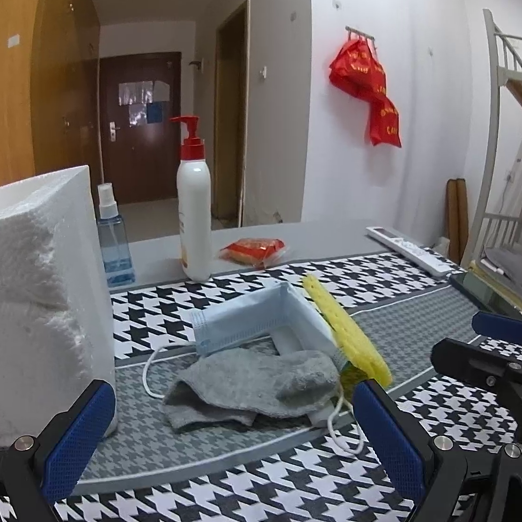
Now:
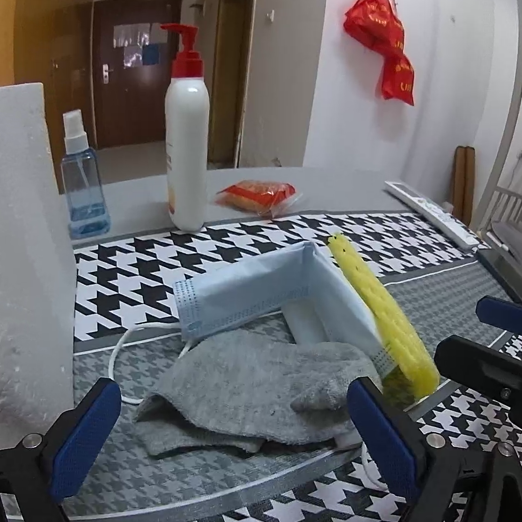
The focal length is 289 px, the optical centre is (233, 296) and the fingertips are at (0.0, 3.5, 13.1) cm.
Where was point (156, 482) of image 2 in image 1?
[177, 449]
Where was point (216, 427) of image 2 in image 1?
[220, 403]
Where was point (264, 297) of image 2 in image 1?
[254, 322]
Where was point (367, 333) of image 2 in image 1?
[326, 340]
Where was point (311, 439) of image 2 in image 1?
[289, 414]
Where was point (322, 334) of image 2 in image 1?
[299, 347]
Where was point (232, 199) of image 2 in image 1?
[232, 255]
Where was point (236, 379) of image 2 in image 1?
[234, 376]
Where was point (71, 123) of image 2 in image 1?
[105, 194]
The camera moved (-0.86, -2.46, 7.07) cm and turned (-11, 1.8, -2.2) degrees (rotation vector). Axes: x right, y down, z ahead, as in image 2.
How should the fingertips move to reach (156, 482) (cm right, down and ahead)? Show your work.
Same point in image 1: (177, 449)
Lens distortion: too large to triangulate
Estimated depth: about 11.7 cm
Right of the camera: about -3.8 cm
Down from the camera: about 9.1 cm
Offset = (right, down, depth) - fingertips = (-3.8, 9.1, 11.7) - (0.0, 3.5, 13.1) = (-3.8, 5.6, -1.4) cm
Between the fingers? no
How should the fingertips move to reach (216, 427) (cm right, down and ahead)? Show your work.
Same point in image 1: (220, 403)
Lens distortion: small
Without the rotation = (220, 403) rotated by (11, -1.8, 2.2) degrees = (209, 343)
Parallax in y = 343 - 427 = -84 px
Pixels from centre = 343 - 296 = 47 px
Depth = (focal length * move down - pixels from centre * move ahead) / parallax = (289 * (-2.46) - 47 * 7.07) / (-84) = (-710.94 - 332.29) / (-84) = -1043.23 / (-84) = 12.4 cm
Right of the camera: about -0.8 cm
Down from the camera: about 6.0 cm
Offset = (right, down, depth) - fingertips = (-0.8, 6.0, 12.4) - (0.0, 3.5, 13.1) = (-0.8, 2.5, -0.7) cm
Between the fingers? no
